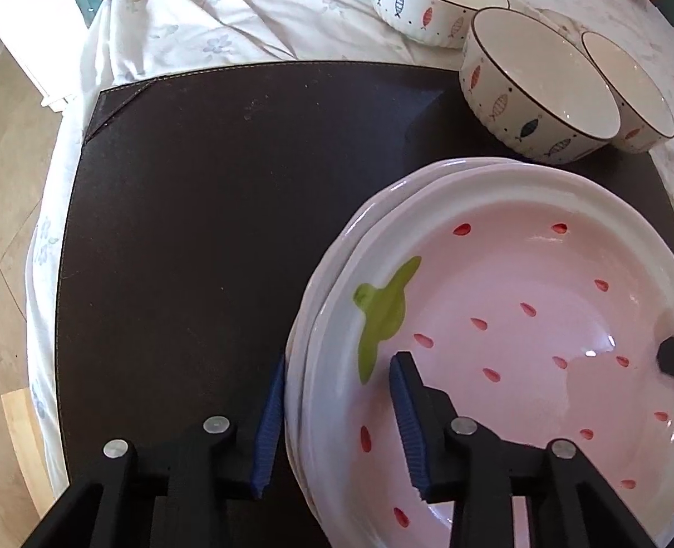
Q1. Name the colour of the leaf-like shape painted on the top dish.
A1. Green

Q2. Tell me the distance from the camera to point (x=250, y=284). I need it in millimeters. Number only.
A2. 154

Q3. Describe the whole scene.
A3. A two-fingered black gripper reaches over the edge of stacked pink strawberry-patterned dishes on a dark brown mat. Several white bowls decorated with small fish sit at the top right. A white cloth with a faint floral print lies under the mat, and a light-coloured floor shows at the left.

Q4. Which is farther out, the dark mat located at (x=200, y=208) or point (x=533, y=411)?
A4. dark mat located at (x=200, y=208)

Q5. How far is it from the dark mat located at (x=200, y=208) over to point (x=172, y=314)? I need it in millimeters. Number only.
A5. 55

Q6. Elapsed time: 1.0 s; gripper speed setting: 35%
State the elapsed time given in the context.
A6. The elapsed time is 1.0 s.

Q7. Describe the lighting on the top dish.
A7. Bright, with small glossy reflections

